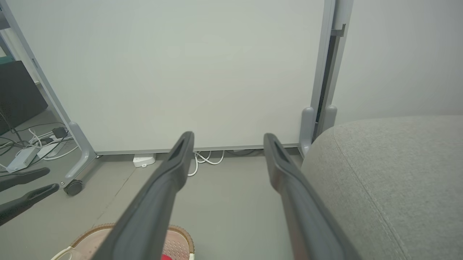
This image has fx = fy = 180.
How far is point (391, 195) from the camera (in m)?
0.205
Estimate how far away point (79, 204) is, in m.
0.665
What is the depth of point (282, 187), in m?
0.076
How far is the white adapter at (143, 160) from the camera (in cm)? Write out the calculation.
Physical span ≈ 9.9 cm
Edge pixels: (133, 160), (155, 160)
Span in pixels = 155 − 133 = 22 px
Depth = focal length × physical span / span in pixels = 180 × 9.9 / 22 = 81.0 cm
